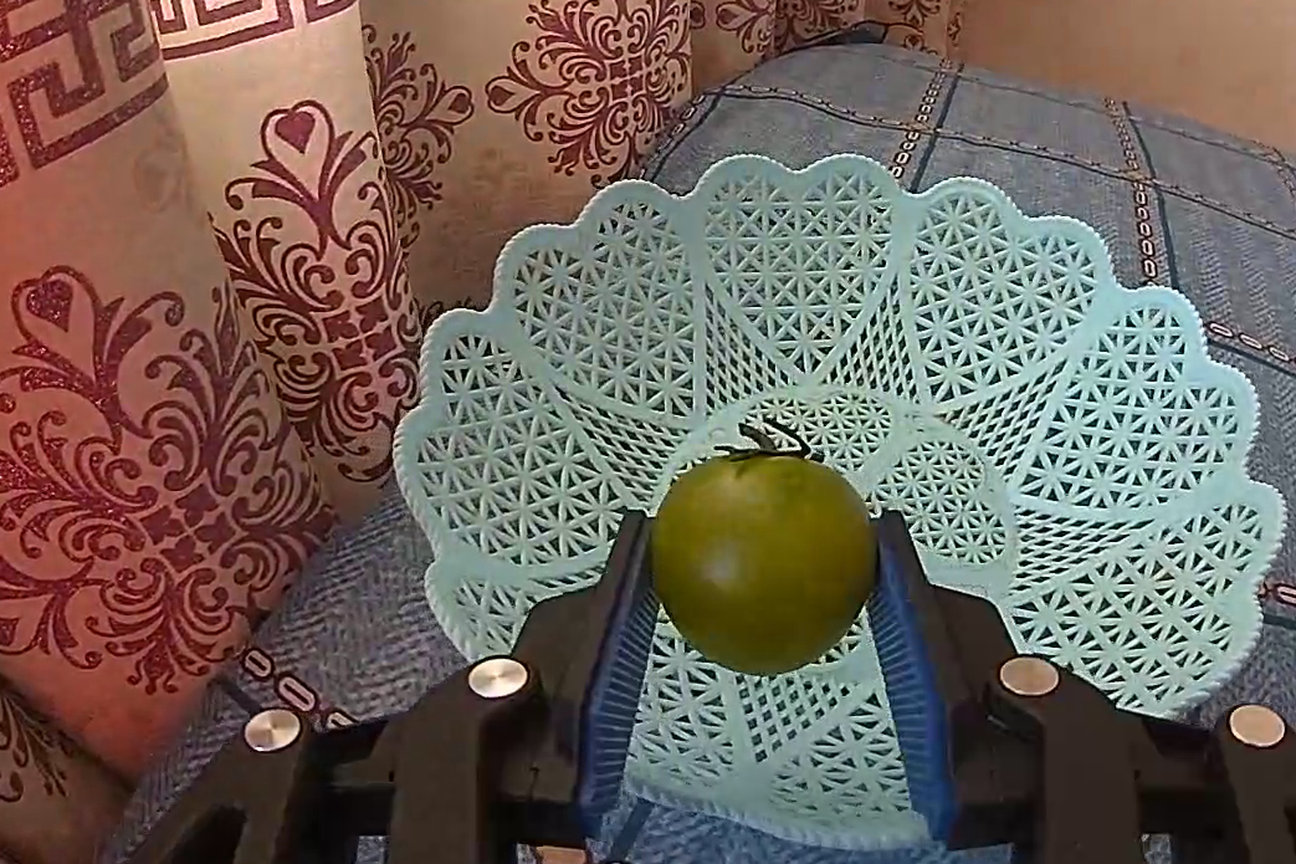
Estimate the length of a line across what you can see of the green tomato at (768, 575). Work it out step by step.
Real size ≈ 3.4 cm
Endpoints: (739, 452), (791, 670)
Size in the image = √((791 − 739)² + (670 − 452)²) = 224 px
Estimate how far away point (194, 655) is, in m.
0.15
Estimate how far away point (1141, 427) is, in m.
0.20
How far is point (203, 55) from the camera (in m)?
0.14
